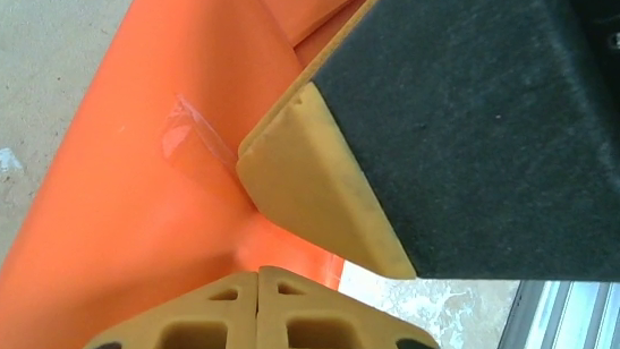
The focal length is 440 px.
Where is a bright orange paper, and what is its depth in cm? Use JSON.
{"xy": [142, 215], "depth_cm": 9.2}
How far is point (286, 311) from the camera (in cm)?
7.2
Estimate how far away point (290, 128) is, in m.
0.07
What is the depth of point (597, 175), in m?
0.06
